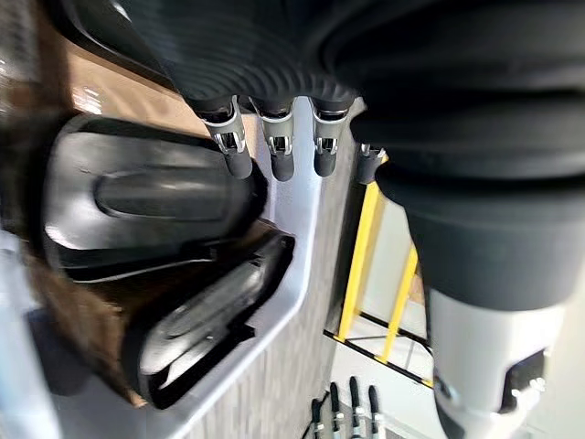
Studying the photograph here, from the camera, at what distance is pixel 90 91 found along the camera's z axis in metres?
0.235

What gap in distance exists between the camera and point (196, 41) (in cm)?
7.0

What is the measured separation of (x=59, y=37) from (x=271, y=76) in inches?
9.44

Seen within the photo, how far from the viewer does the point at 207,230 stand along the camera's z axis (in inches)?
14.42

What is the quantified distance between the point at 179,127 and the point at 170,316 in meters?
0.194

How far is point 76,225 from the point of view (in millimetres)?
234

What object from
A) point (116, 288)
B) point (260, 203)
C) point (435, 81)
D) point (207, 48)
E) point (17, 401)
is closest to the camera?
point (435, 81)

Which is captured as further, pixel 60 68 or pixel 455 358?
pixel 60 68

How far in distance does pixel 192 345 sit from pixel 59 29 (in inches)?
12.23

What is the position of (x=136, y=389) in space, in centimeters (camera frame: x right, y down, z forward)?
(-15.9, 14.8, 27.9)

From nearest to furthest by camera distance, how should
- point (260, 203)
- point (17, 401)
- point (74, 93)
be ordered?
1. point (17, 401)
2. point (74, 93)
3. point (260, 203)

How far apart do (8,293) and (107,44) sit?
0.195 meters

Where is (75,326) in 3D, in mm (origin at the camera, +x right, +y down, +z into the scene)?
(-257, 103, 327)

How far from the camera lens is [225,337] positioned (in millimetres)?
392

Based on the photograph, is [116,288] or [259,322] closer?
[116,288]

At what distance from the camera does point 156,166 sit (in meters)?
0.288

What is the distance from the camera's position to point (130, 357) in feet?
0.898

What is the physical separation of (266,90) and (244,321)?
0.390 m

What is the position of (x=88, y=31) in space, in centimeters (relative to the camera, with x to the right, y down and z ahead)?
(-15.7, -15.2, 20.9)

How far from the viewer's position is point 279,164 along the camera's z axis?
17.2 centimetres

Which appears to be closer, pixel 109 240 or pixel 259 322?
pixel 109 240

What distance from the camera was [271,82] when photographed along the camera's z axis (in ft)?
0.268

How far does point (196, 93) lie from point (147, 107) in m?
0.217
